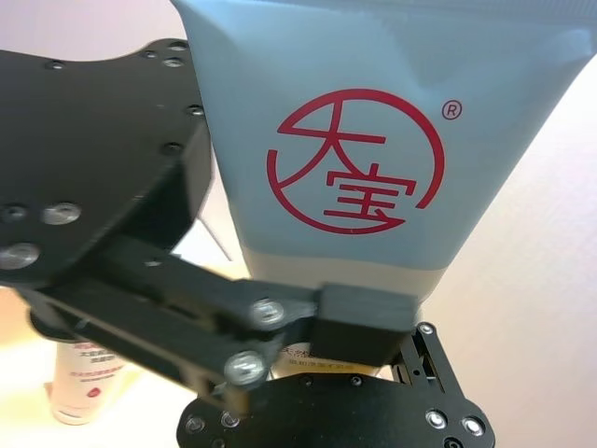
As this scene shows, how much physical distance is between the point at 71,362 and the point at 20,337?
4.07 inches

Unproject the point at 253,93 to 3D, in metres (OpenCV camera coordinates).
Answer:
(-0.010, -0.026, 0.074)

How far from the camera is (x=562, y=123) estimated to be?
0.935 feet

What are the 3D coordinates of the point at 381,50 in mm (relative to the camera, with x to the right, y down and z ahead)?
(15, -32, 66)

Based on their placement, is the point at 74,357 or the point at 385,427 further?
the point at 74,357

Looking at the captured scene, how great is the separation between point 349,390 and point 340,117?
8.7 cm

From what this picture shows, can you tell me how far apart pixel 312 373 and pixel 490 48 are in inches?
4.11

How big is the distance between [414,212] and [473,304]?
11.28 inches

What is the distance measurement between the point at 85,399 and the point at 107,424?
0.140ft

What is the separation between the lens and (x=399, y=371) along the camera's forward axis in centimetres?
13.5

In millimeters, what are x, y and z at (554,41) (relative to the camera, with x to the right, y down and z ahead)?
(44, -32, 63)

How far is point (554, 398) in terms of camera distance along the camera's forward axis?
288mm

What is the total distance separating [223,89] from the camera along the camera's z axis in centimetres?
7.5

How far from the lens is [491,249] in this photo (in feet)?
1.055

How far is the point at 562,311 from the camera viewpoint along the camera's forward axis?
28.5 cm

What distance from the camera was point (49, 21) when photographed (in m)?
0.554

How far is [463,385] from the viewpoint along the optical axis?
0.337 meters

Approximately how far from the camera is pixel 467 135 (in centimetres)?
7.5

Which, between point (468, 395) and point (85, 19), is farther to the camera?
point (85, 19)

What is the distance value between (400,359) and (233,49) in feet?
0.386

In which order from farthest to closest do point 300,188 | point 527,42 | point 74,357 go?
point 74,357 → point 300,188 → point 527,42

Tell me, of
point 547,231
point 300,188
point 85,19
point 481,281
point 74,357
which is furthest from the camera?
point 85,19

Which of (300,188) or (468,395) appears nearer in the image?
(300,188)
